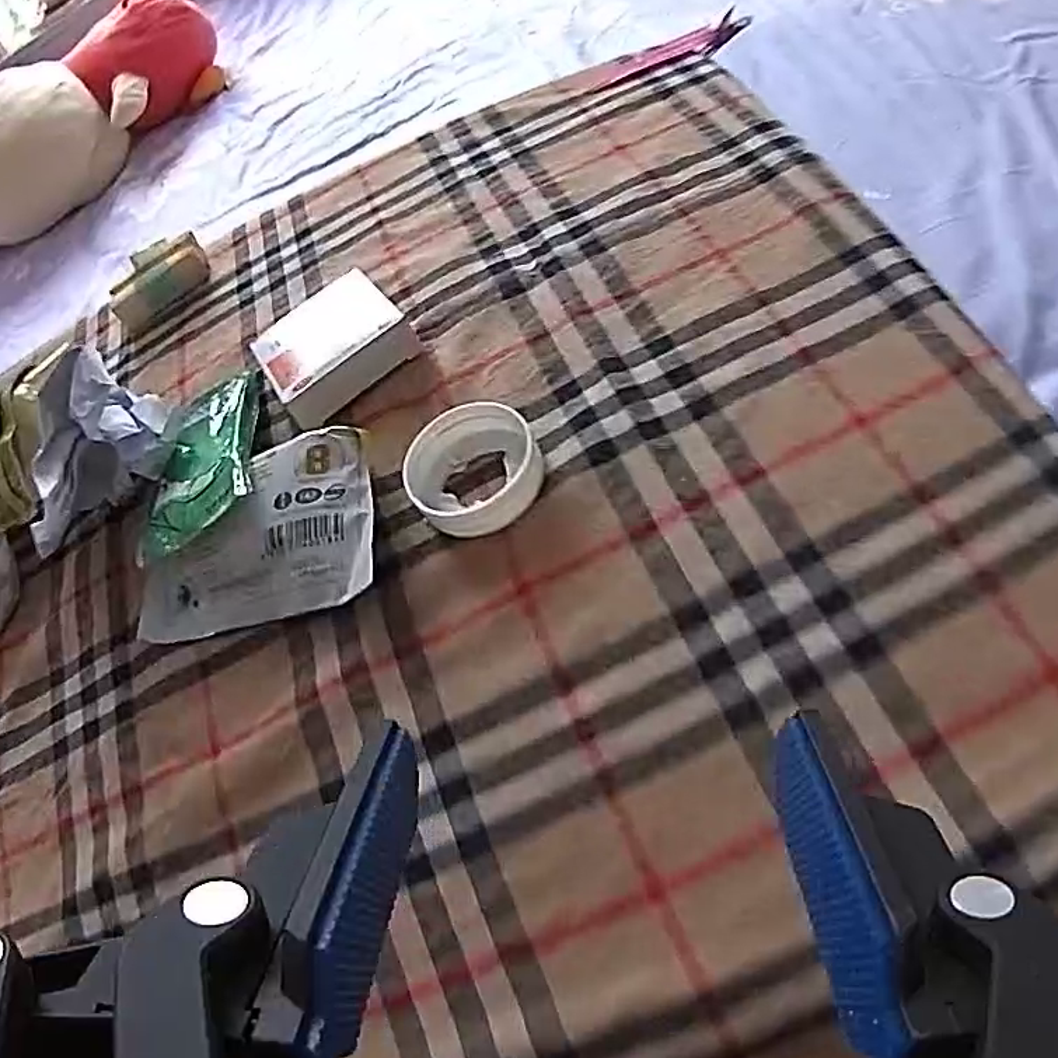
If the lens is focused on the plush toy, should I tell the photographer to turn the focus nearer or farther to sharpen the green wrapper?
Answer: Nearer.
If a vertical line is drawn on the image halfway between the white printed pouch and the plush toy, is the white printed pouch to its left or right?
Answer: Right.
Compared with the plush toy, does the white printed pouch need the focus ring turned more toward infinity?
Answer: No.
Rotating the picture 90 degrees counterclockwise, which would sit farther right, the plush toy or the white printed pouch?
Answer: The white printed pouch.
If the plush toy is pushed straight away from the white printed pouch, which way does the plush toy slide in the image, right or left?
Answer: Left.
